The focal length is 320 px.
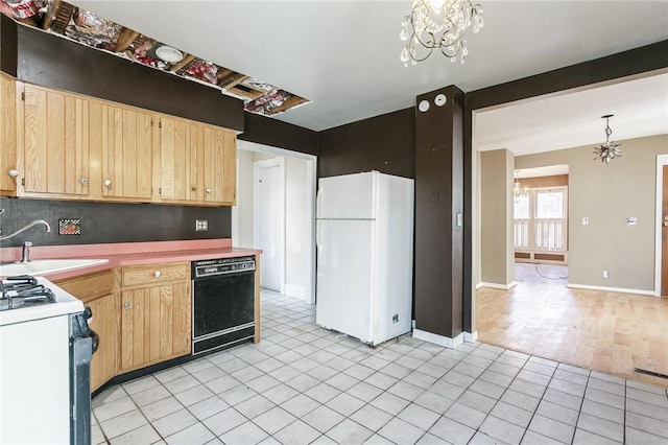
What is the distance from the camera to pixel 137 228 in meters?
2.95

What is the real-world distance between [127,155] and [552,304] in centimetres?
577

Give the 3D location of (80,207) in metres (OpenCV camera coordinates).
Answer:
(-2.09, -0.13, 2.64)

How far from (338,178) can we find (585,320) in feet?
11.8

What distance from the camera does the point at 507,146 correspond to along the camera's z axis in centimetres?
591

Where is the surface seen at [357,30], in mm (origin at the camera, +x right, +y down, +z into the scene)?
(167, -1358, 2268)

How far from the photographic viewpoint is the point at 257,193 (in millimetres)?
5781

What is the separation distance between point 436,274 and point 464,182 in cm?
101

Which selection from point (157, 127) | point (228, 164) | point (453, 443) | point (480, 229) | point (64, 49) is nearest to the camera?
point (453, 443)

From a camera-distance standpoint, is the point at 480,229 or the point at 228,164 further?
the point at 480,229

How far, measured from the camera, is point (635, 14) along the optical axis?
2064mm

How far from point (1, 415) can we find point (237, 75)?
2.86 metres

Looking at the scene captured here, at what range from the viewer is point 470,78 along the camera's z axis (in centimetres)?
301

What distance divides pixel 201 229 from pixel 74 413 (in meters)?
2.48

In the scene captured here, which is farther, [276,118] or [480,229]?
[480,229]

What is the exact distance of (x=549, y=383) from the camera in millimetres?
2465

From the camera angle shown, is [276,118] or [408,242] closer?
[408,242]

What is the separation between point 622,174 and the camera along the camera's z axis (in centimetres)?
555

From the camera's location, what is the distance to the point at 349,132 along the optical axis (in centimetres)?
446

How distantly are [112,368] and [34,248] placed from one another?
1.07 m

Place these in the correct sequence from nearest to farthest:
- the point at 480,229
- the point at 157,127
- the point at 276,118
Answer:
the point at 157,127, the point at 276,118, the point at 480,229

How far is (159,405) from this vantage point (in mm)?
2129

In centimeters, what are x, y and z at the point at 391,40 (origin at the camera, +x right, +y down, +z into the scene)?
(43, -136, 239)
